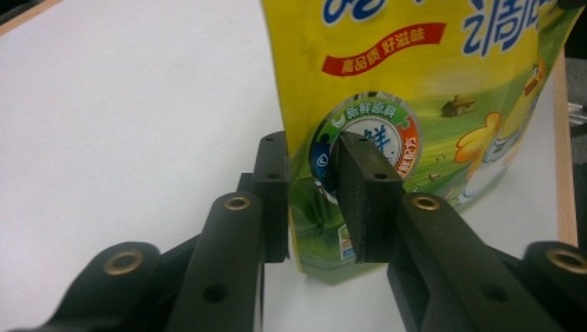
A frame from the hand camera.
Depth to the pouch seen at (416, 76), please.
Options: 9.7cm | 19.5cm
9.7cm
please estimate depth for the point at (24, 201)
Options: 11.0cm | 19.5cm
19.5cm
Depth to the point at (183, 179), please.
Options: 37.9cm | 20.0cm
20.0cm
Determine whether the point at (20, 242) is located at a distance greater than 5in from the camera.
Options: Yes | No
Yes
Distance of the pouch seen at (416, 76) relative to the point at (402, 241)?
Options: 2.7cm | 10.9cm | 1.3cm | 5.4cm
5.4cm
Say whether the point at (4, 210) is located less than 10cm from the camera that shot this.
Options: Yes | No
No
